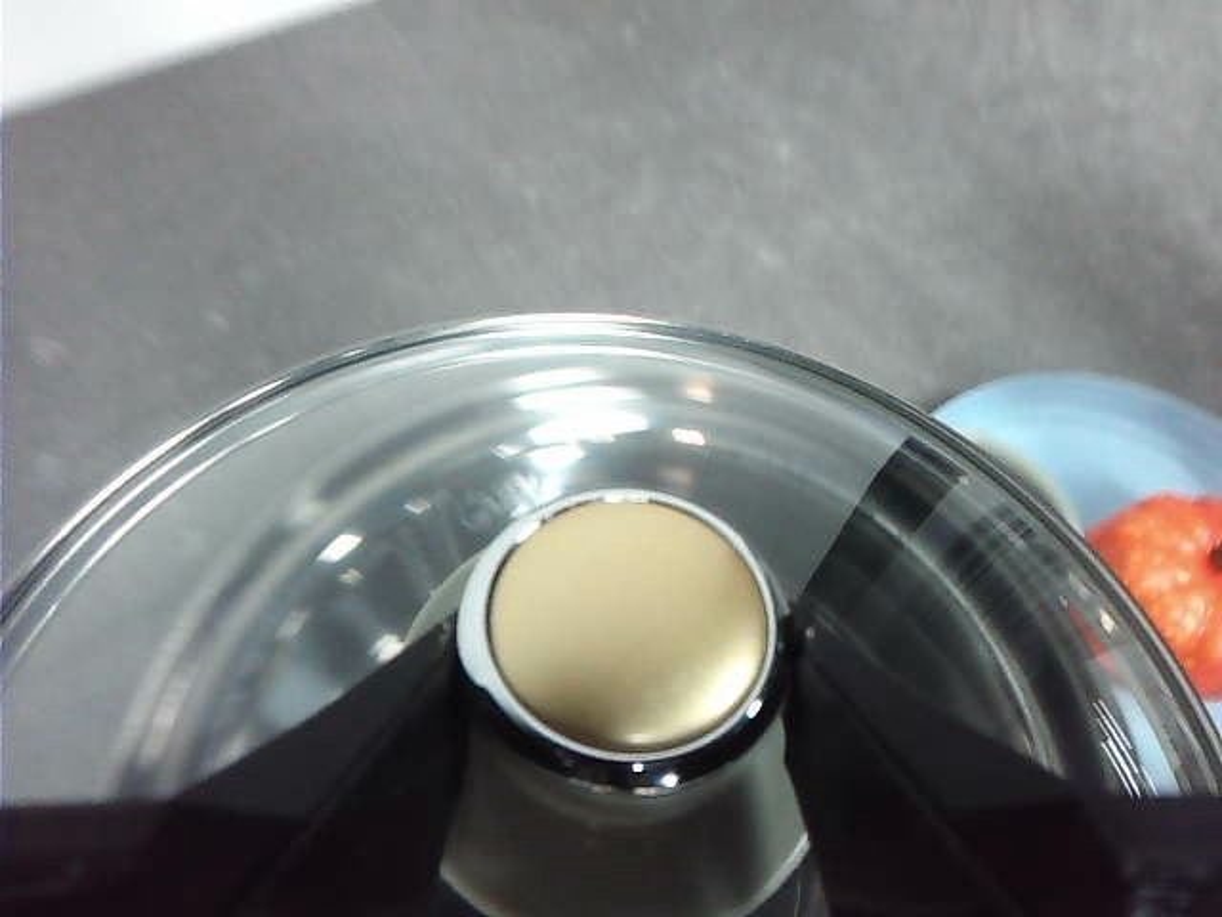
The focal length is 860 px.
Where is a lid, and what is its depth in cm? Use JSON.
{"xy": [302, 539], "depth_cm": 18.8}
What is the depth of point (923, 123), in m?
0.531
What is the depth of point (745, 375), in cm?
19.9
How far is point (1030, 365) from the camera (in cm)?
43.6
